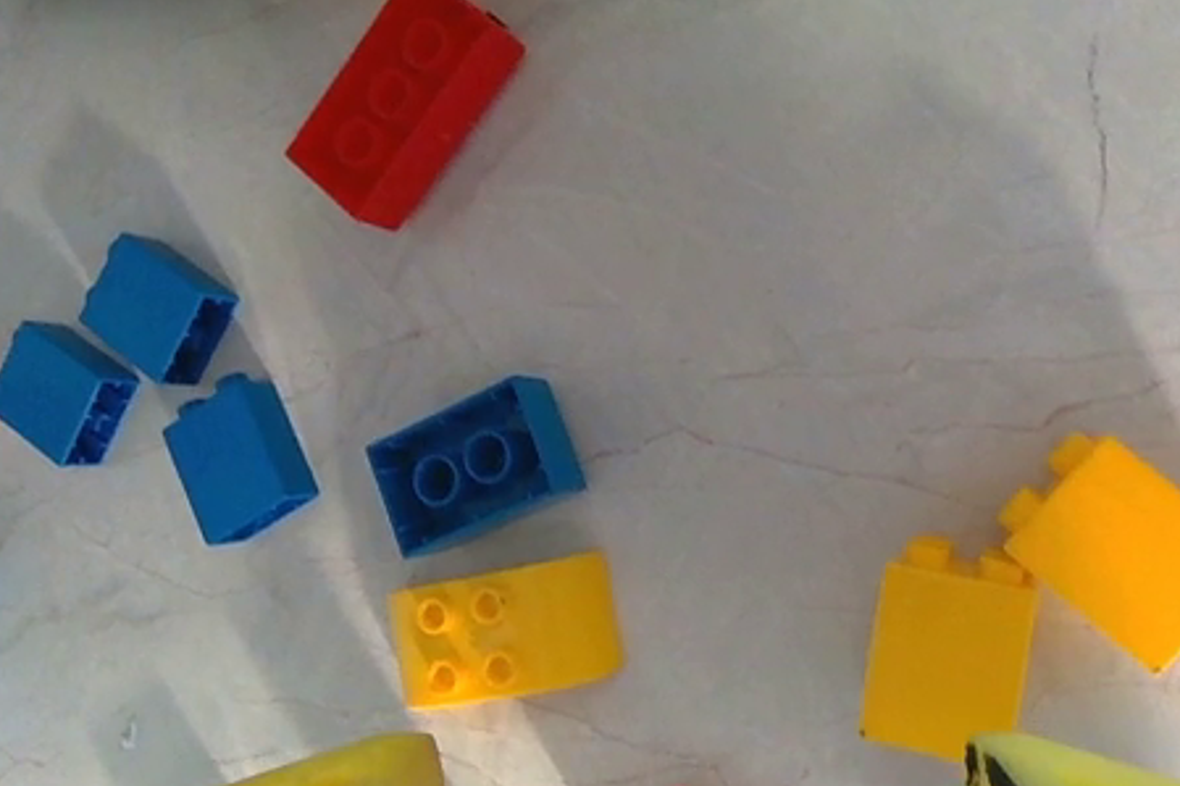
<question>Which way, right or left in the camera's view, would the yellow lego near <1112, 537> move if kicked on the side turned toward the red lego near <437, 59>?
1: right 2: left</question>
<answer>1</answer>
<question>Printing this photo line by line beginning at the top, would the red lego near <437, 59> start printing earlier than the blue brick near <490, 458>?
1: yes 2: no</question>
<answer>1</answer>
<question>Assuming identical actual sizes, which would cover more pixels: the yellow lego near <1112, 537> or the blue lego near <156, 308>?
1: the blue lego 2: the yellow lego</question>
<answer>2</answer>
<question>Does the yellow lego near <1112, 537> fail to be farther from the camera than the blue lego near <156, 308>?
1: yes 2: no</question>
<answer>1</answer>
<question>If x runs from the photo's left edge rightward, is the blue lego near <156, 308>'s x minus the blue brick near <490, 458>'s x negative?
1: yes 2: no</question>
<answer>1</answer>
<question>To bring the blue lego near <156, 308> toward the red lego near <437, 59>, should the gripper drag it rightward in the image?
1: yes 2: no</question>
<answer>1</answer>
